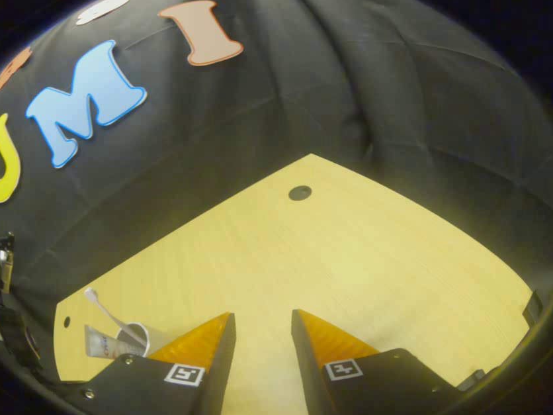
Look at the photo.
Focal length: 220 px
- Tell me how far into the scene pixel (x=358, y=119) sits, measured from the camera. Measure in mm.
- I'd estimate 652 mm.
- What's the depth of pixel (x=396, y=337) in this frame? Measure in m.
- Close to 0.201 m.
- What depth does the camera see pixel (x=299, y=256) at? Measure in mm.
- I'd say 374 mm.
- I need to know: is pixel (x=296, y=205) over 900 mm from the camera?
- No
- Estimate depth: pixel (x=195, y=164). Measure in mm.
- 557 mm or so.
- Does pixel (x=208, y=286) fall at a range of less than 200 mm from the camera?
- No
